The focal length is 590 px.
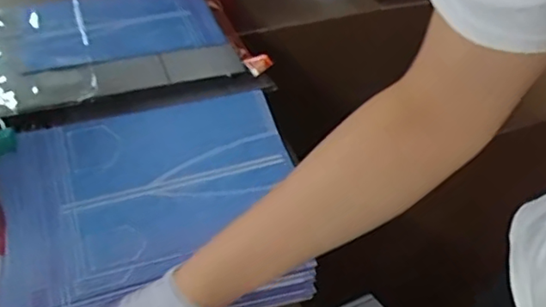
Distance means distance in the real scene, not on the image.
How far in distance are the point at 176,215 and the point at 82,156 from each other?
12.9cm

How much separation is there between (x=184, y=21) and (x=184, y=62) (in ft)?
0.364

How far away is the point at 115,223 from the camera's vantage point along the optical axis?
1.946 feet

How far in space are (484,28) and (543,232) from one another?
0.187 meters

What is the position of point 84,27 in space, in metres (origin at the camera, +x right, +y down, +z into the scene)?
(-0.283, -0.189, 0.890)

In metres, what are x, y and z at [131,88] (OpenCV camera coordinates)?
(-0.184, -0.086, 0.772)

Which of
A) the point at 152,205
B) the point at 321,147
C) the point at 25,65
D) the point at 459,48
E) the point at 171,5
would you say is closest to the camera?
the point at 459,48

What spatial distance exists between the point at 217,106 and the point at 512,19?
1.477 ft

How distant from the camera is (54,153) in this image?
640mm

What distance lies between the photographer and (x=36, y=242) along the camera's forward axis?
22.40 inches

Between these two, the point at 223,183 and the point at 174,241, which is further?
the point at 223,183

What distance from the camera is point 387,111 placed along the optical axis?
0.396 metres

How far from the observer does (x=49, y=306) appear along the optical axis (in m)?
0.500

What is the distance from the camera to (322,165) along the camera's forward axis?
1.357ft

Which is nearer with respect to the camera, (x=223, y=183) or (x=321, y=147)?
(x=321, y=147)

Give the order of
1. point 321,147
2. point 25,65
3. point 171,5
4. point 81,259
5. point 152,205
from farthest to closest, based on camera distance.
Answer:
point 171,5
point 25,65
point 152,205
point 81,259
point 321,147

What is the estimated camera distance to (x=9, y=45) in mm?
861

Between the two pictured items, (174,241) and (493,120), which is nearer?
(493,120)

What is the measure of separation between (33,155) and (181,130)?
0.158 meters

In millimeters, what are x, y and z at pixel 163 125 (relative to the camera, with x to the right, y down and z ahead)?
(-123, -32, 670)

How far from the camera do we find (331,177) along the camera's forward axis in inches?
16.17

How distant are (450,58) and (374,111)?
0.208ft

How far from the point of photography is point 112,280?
20.65 inches
